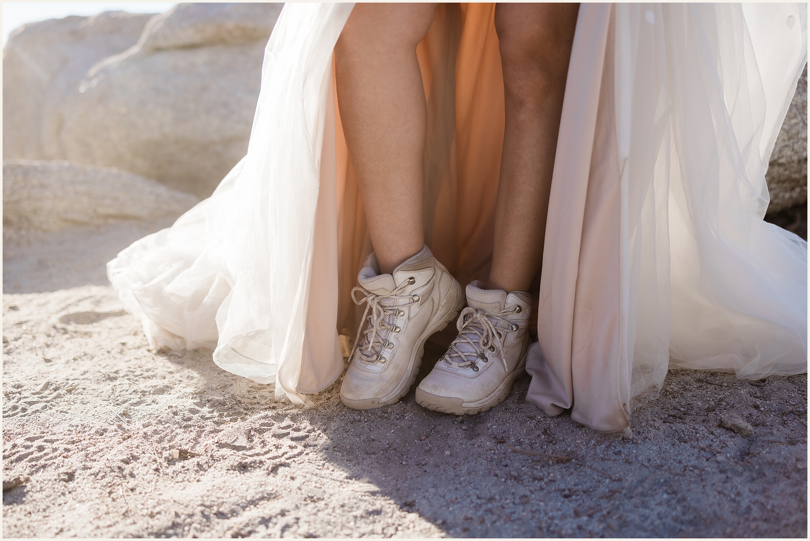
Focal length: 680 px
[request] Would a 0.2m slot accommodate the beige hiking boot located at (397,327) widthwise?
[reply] Yes.
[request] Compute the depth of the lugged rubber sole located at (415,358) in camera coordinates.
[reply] 0.947m.
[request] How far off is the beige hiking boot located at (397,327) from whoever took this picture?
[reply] 0.923m.
